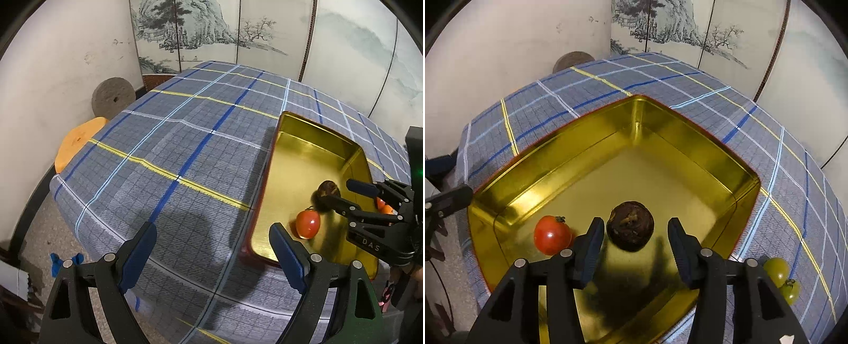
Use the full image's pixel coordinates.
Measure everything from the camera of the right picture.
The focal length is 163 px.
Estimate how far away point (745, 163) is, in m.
0.13
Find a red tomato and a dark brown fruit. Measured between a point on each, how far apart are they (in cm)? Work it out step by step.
Red tomato: at (552, 234), depth: about 10.8 cm
Dark brown fruit: at (630, 225), depth: about 11.9 cm
Difference across the image: about 6.0 cm
Depth difference = 11.9 - 10.8 = 1.1 cm
Total distance = sqrt(difference across the image^2 + depth difference^2) = sqrt(6.0^2 + 1.1^2) = 6.1 cm
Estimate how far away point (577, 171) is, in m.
0.17
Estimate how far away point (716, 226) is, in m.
0.15
